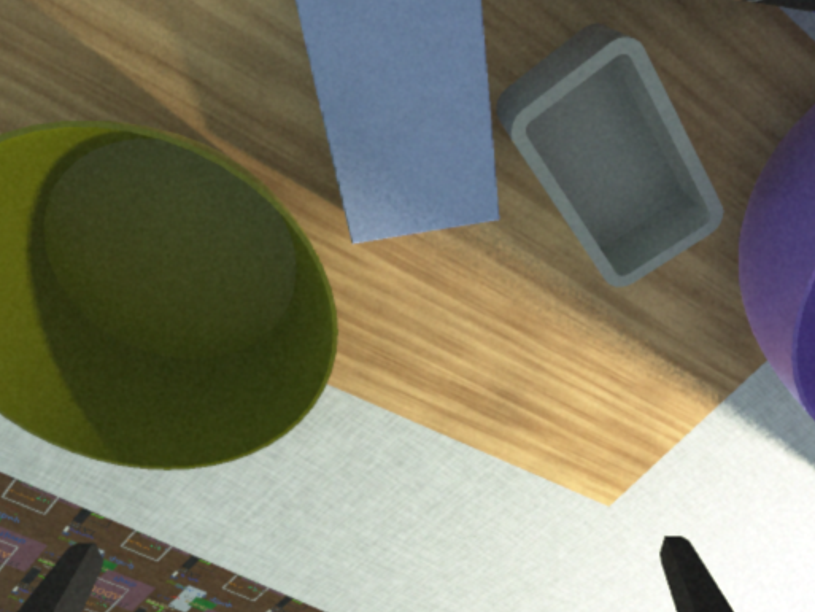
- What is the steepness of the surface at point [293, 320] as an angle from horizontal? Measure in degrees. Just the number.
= 68
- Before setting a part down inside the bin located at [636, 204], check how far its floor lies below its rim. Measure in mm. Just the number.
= 33
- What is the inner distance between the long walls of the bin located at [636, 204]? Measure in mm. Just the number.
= 50
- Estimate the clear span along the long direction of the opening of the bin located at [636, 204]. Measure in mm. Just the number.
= 92
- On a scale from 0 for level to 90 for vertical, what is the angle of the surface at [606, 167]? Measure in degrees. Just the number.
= 0
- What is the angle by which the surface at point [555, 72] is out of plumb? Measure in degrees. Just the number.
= 0
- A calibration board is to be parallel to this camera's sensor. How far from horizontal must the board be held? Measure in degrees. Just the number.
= 30
